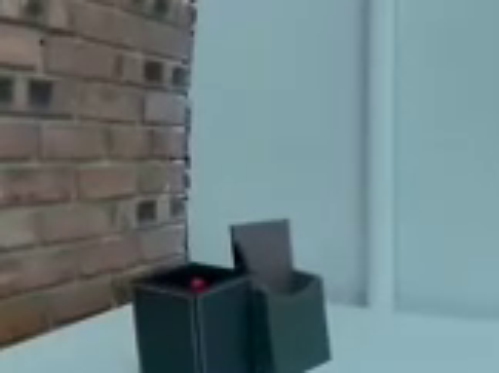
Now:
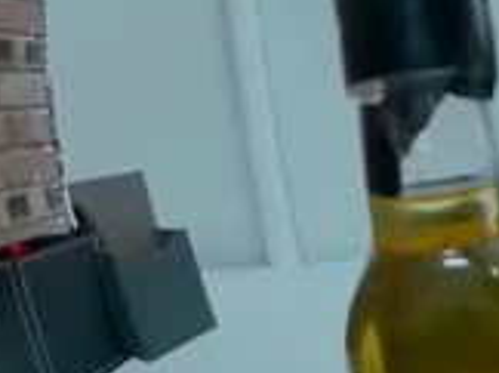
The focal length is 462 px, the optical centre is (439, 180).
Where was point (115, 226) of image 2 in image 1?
[264, 266]
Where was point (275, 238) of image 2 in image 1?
[377, 283]
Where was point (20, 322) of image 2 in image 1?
[189, 343]
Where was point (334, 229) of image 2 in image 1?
[425, 283]
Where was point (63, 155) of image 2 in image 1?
[190, 170]
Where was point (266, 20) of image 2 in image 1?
[399, 92]
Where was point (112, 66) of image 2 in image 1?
[252, 103]
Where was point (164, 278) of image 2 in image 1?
[298, 316]
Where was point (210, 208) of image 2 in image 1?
[323, 245]
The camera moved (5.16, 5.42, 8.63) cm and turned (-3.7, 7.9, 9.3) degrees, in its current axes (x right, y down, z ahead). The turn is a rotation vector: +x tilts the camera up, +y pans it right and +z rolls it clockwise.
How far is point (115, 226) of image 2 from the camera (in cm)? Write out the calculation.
In image 1: (264, 266)
Lens distortion: too large to triangulate
Depth by eye ≈ 36.8 cm
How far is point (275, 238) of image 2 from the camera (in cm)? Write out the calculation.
In image 1: (377, 283)
Lens distortion: too large to triangulate
Depth by eye ≈ 58.5 cm
